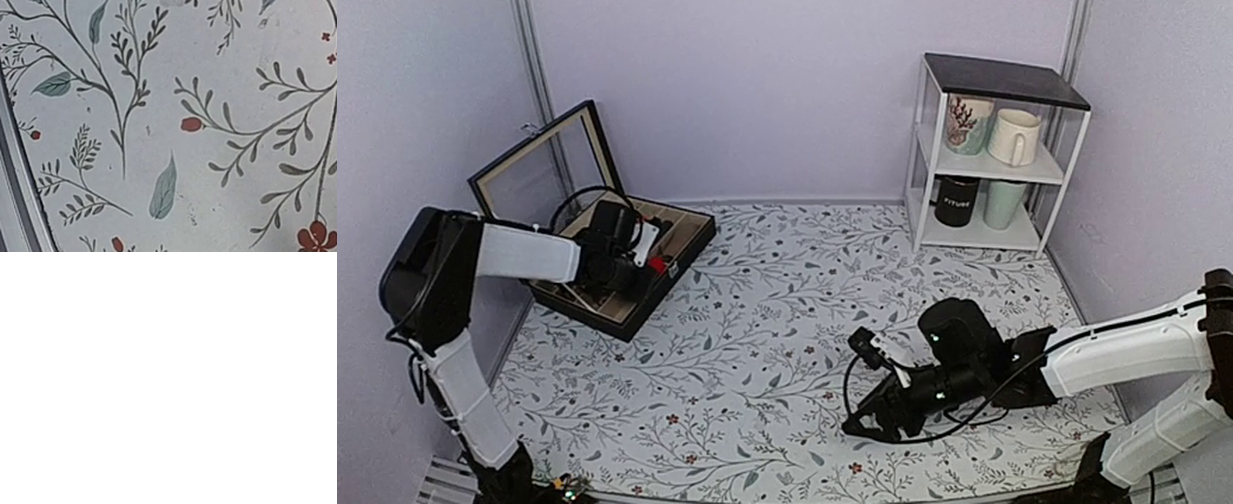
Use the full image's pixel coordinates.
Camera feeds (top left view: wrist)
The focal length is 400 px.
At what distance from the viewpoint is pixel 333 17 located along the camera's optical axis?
0.161 m

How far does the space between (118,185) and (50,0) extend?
139mm

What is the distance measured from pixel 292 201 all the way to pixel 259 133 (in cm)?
3.3

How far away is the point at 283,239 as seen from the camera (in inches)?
6.11

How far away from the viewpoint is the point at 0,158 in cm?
24.9

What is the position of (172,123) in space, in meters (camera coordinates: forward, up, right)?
(0.191, 0.001, 0.002)

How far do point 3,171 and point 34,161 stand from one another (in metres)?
0.030

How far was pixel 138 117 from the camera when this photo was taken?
0.201m

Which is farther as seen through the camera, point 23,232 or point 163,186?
point 23,232

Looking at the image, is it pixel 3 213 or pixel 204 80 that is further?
pixel 3 213

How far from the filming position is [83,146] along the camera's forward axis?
21.5cm

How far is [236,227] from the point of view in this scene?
0.166 metres

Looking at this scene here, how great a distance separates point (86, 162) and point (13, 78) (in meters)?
0.092

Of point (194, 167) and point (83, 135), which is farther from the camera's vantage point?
point (83, 135)

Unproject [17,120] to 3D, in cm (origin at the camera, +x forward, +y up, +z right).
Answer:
(24.7, 0.2, -9.7)

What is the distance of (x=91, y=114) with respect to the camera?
21.7cm

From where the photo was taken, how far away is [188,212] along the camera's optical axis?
0.178 metres
